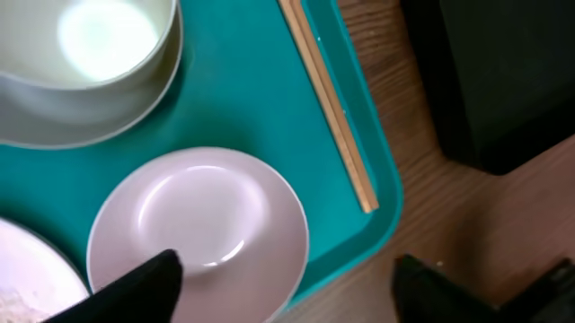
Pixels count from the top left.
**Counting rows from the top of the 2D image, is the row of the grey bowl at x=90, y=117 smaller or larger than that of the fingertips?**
The row number is smaller for the grey bowl at x=90, y=117.

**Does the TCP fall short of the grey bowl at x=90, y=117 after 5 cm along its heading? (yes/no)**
yes

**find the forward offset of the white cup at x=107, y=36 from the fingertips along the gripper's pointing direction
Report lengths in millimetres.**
122 mm forward.

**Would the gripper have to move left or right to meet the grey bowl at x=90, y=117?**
left

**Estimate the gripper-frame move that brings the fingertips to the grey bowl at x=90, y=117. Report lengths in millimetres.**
Measured from the fingertips in the gripper's frame, the grey bowl at x=90, y=117 lies 112 mm to the left, 23 mm up and 88 mm forward.

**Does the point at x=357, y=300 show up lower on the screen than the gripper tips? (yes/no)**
Yes.

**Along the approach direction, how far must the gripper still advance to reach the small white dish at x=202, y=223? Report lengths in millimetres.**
That'd be 95 mm.

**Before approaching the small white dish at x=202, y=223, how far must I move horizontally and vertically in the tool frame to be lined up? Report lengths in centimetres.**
Move the gripper 6.0 cm to the left and 5.8 cm down.

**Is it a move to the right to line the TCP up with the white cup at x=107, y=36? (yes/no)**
no

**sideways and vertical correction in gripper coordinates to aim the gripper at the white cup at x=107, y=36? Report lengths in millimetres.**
In the tool frame, pointing the fingers straight at the white cup at x=107, y=36 calls for a shift of 110 mm to the left and 64 mm up.

